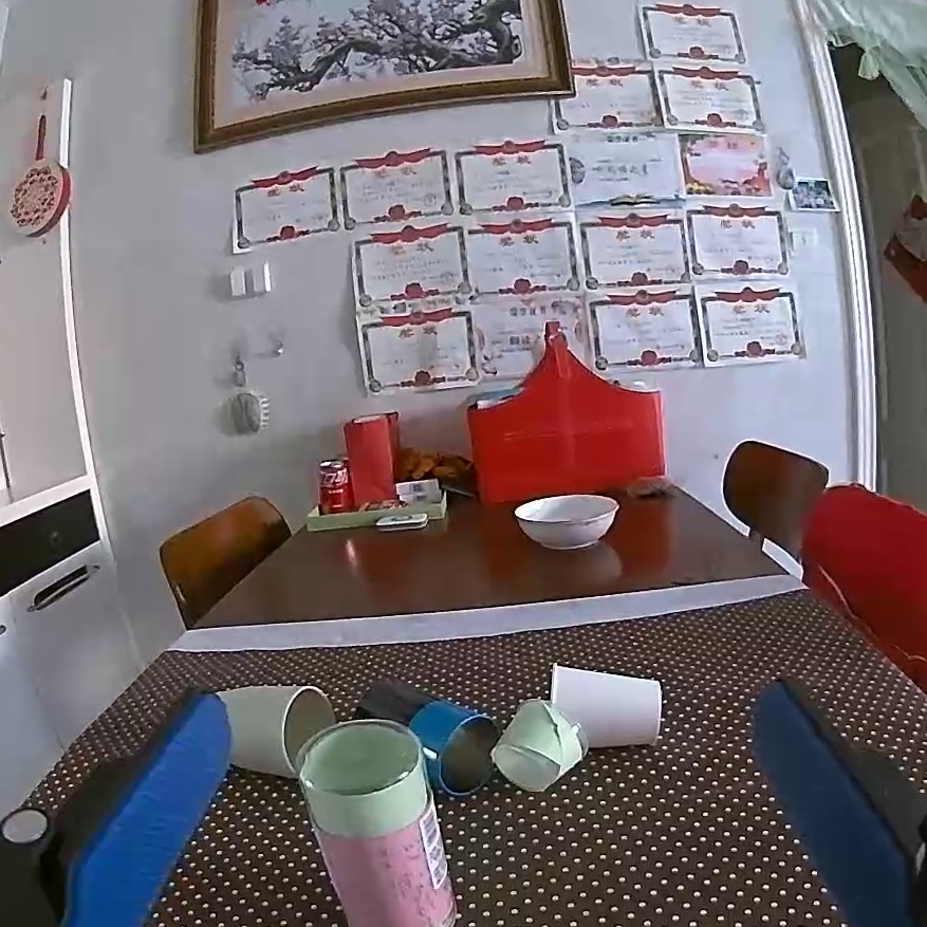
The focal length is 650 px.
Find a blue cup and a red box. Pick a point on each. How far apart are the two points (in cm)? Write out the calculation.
Blue cup: at (450, 745), depth ≈ 46.2 cm
Red box: at (566, 439), depth ≈ 140.3 cm
Difference across the image ≈ 37.5 cm
Depth difference = 140.3 - 46.2 = 94.1 cm
Total distance = √(difference across the image² + depth difference²) = √(37.5² + 94.1²) = 101.3 cm
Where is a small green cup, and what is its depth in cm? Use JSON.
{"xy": [537, 745], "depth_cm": 46.5}
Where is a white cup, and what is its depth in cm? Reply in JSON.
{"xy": [608, 705], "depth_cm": 49.4}
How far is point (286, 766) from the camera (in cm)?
48.0
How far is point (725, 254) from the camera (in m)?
1.504
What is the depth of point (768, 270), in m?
1.509
